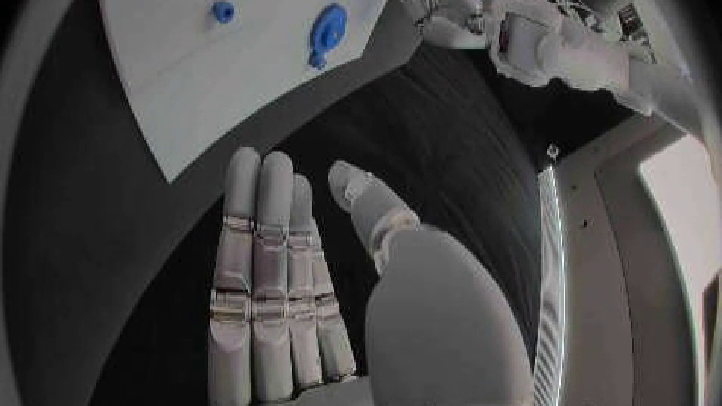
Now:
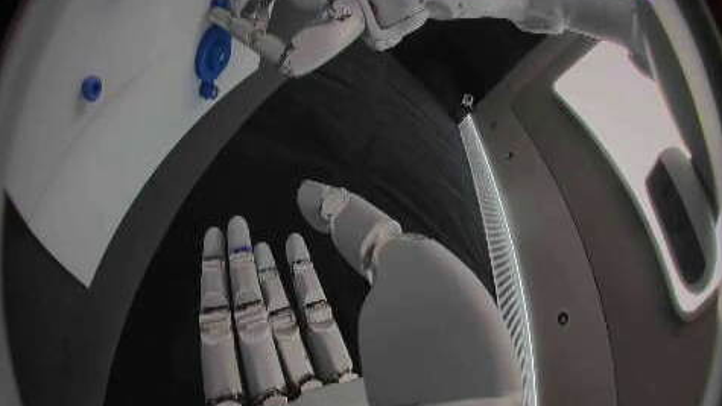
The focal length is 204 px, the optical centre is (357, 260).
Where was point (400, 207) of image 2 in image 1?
[465, 237]
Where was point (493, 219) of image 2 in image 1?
[552, 285]
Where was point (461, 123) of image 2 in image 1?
[541, 174]
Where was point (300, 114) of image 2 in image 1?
[387, 112]
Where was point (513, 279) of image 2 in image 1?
[555, 354]
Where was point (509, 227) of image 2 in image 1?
[567, 301]
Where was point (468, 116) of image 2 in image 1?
[550, 168]
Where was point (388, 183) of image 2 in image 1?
[458, 208]
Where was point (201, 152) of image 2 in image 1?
[296, 114]
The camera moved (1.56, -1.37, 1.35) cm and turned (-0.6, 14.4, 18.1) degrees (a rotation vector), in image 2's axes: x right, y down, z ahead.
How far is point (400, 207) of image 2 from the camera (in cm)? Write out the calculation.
Match in image 1: (465, 237)
Lens distortion: too large to triangulate
Depth ≈ 112.0 cm
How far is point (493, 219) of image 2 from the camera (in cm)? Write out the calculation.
Match in image 1: (552, 285)
Lens distortion: too large to triangulate
Depth ≈ 171.4 cm
